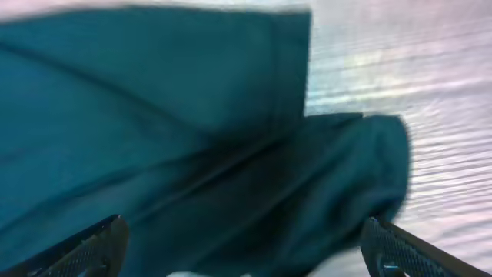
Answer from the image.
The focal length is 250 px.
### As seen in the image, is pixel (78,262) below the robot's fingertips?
yes

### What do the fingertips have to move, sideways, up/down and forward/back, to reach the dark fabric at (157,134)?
left by 5.8 cm; up by 0.4 cm; forward by 8.1 cm

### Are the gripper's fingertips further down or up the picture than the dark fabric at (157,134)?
down

